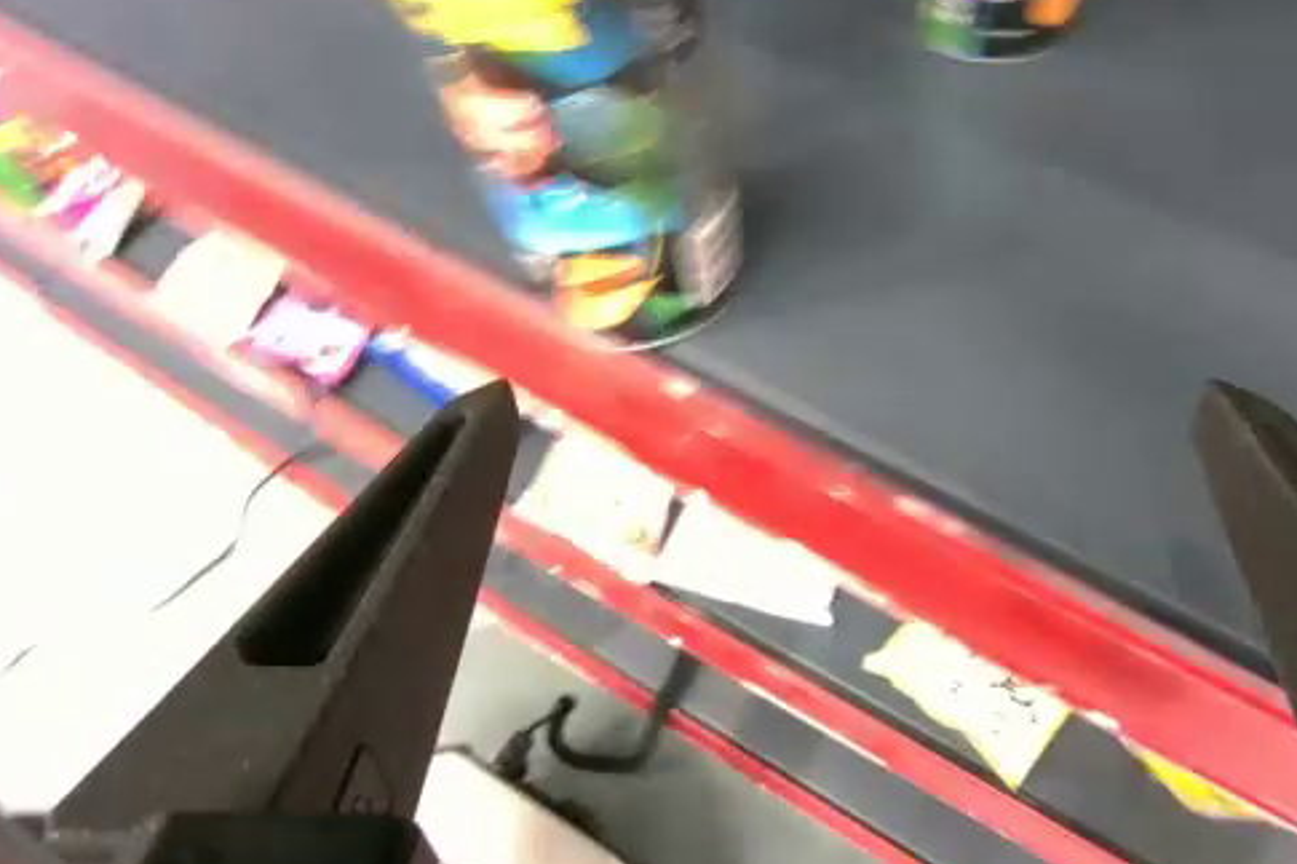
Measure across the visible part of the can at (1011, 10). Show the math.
Real span ≈ 5.7 cm
Endpoints: (921, 10), (1076, 10)
Apparent span = 1076 - 921 = 155 px
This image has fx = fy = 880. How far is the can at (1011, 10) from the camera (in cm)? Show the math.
Depth = focal length * real span / apparent span = 880 * 5.7 / 155 = 32.4 cm
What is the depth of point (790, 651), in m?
0.659
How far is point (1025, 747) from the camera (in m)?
0.609
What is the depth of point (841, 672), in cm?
65.0
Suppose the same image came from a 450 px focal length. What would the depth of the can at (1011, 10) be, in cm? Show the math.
Depth = focal length * real span / apparent span = 450 * 5.7 / 155 = 16.5 cm
